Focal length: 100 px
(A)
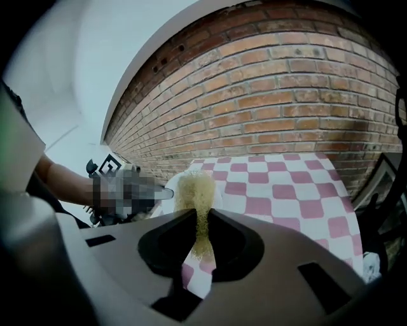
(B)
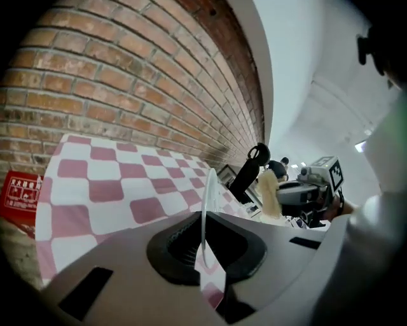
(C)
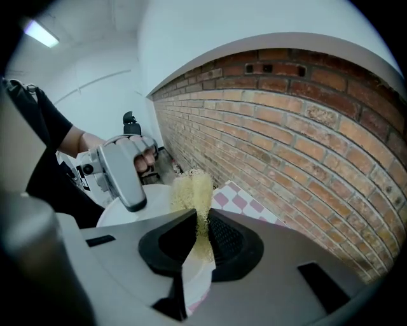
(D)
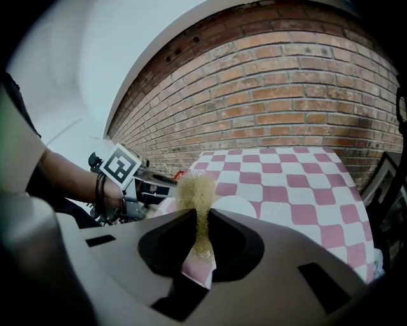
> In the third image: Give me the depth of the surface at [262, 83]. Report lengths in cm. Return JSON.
{"value_cm": 26.6}
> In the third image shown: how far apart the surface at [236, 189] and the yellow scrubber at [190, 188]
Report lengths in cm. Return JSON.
{"value_cm": 55.2}
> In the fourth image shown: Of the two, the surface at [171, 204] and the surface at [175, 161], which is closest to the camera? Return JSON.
{"value": "surface at [171, 204]"}
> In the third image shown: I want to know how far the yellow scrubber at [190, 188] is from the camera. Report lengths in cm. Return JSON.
{"value_cm": 10.9}
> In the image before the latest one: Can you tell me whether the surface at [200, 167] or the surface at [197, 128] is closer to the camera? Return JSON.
{"value": "surface at [197, 128]"}
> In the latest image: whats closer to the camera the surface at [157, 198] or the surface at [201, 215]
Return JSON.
{"value": "surface at [201, 215]"}
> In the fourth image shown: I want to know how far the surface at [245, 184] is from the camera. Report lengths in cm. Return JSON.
{"value_cm": 34.4}
